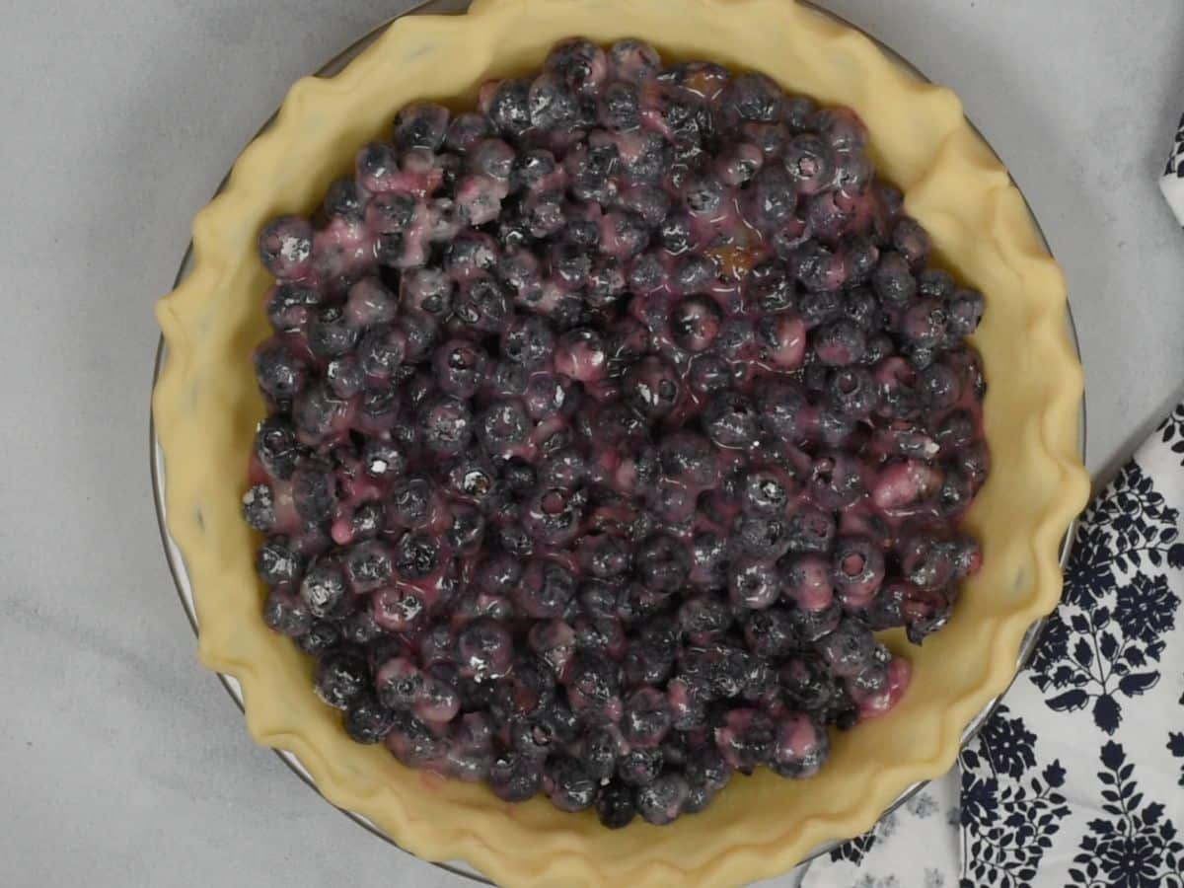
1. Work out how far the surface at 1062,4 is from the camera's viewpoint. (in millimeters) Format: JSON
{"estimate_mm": 541}
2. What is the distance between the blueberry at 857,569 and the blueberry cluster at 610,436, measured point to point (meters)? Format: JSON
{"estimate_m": 0.073}
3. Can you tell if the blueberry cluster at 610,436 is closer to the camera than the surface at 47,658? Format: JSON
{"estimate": true}
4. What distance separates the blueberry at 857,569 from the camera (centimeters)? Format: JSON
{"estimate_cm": 49.1}
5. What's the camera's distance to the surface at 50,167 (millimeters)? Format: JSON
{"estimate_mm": 551}
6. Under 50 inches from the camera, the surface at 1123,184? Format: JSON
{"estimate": true}
